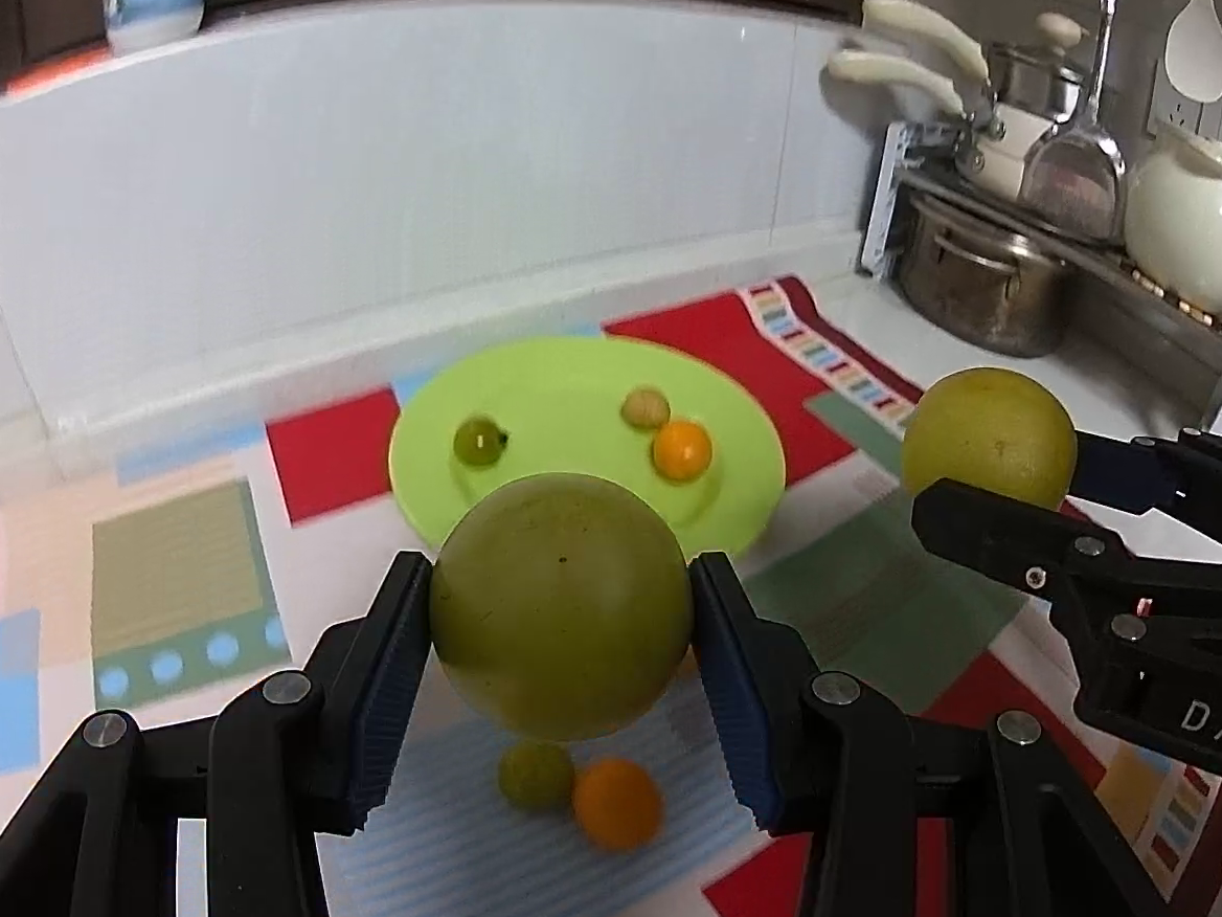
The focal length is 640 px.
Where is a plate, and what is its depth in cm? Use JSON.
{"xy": [552, 393], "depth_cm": 40.9}
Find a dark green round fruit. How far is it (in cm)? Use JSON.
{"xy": [558, 600], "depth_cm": 9.0}
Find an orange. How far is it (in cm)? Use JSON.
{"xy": [616, 799], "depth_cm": 18.7}
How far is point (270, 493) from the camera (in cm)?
33.9
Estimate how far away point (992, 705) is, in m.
0.226
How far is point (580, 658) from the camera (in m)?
0.088
